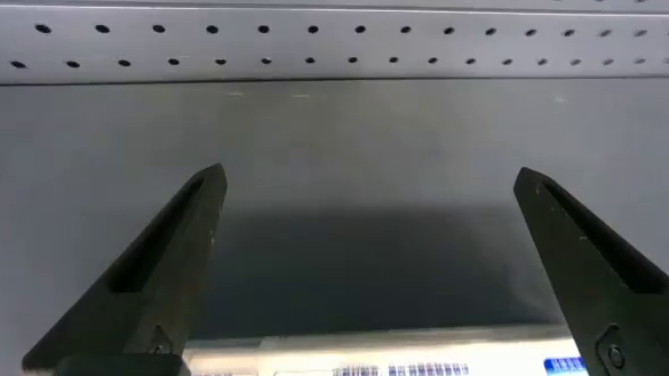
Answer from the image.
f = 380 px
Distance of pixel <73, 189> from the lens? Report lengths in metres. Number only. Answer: 0.194
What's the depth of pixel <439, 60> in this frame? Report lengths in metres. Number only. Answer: 0.234
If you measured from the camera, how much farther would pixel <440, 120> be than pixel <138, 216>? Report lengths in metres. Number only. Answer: 0.042
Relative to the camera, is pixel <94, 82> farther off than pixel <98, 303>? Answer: yes
